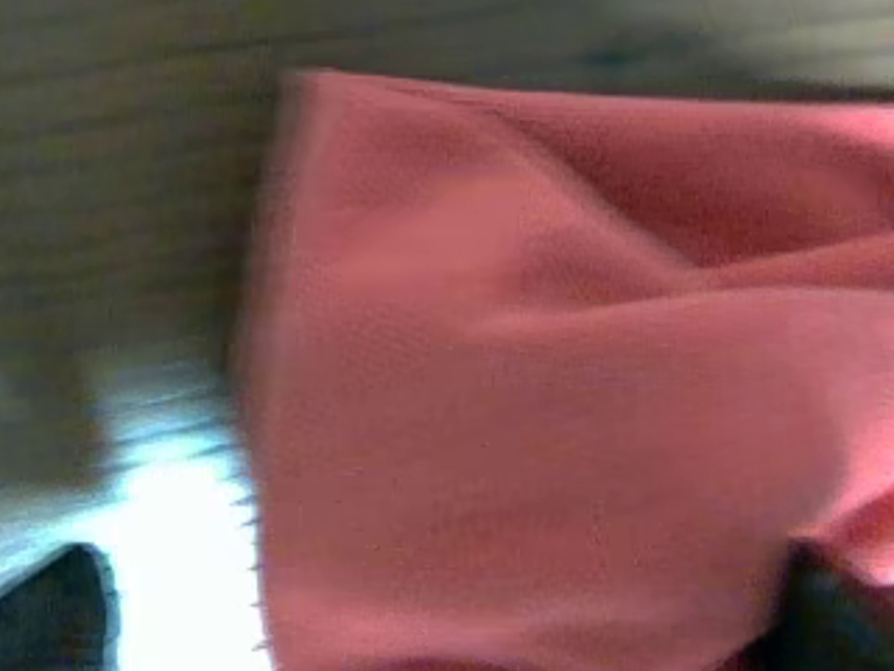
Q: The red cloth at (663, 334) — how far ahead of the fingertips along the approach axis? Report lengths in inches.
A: 0.4 in
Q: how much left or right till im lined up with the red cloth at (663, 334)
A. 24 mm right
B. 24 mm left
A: A. 24 mm right
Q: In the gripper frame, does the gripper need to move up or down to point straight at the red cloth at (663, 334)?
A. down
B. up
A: B. up
